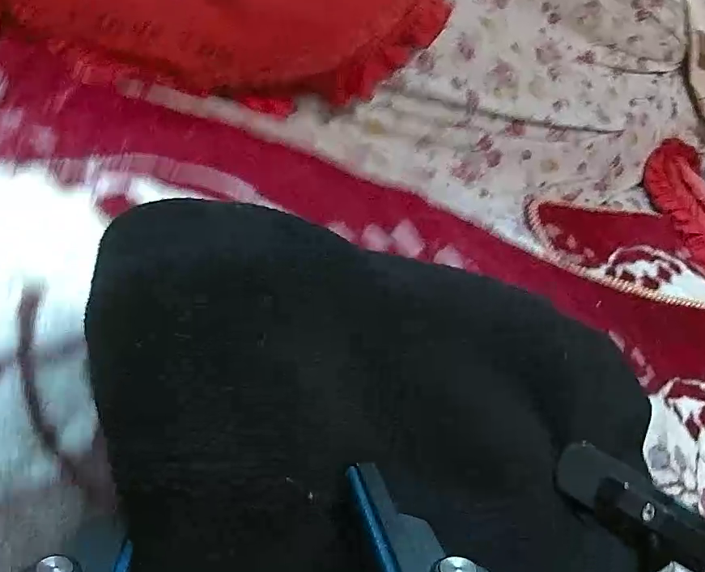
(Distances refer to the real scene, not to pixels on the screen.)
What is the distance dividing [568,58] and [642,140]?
197 mm

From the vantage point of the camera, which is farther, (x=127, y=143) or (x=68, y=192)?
(x=127, y=143)

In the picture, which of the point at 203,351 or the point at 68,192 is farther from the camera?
the point at 68,192

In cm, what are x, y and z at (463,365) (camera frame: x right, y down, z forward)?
(3.6, 2.5, 15.8)

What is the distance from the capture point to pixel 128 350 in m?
0.102

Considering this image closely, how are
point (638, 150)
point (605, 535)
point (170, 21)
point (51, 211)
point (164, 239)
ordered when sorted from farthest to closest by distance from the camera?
point (638, 150) → point (170, 21) → point (51, 211) → point (605, 535) → point (164, 239)

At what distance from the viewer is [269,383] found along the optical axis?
114mm

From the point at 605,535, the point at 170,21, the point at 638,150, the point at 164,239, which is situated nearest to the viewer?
the point at 164,239

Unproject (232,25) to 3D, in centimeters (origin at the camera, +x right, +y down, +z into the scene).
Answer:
(-8.0, -20.2, 33.7)

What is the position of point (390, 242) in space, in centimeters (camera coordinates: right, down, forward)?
(2.3, -2.7, 30.3)

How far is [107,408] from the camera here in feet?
0.320

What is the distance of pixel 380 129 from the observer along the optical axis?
0.522 meters

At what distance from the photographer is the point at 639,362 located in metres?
0.436

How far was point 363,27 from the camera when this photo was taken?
15.08 inches

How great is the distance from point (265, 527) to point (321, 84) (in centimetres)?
41.5

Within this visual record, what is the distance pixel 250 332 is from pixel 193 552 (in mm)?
53

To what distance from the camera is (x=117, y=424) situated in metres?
0.095

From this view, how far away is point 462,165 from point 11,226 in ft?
1.673

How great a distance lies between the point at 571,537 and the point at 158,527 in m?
0.135

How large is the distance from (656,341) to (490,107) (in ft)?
1.049

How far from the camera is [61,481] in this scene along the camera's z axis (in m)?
0.124

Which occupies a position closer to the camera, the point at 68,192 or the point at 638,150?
the point at 68,192

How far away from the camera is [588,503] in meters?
0.151
